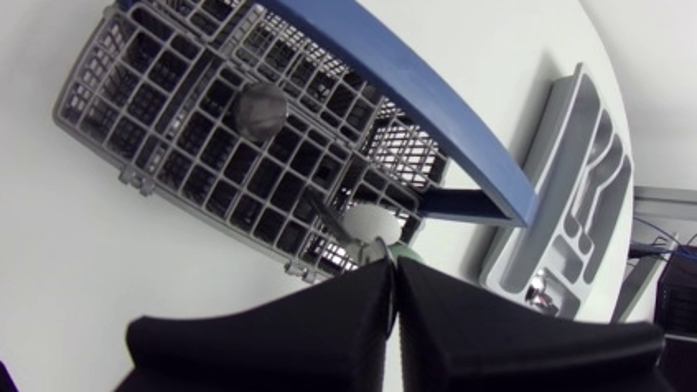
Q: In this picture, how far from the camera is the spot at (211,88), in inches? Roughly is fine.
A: 7 in.
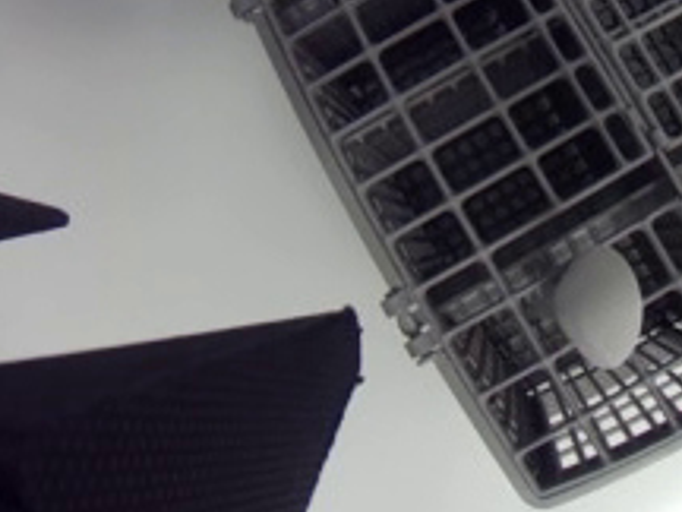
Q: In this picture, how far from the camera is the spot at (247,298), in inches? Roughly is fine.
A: 12 in.
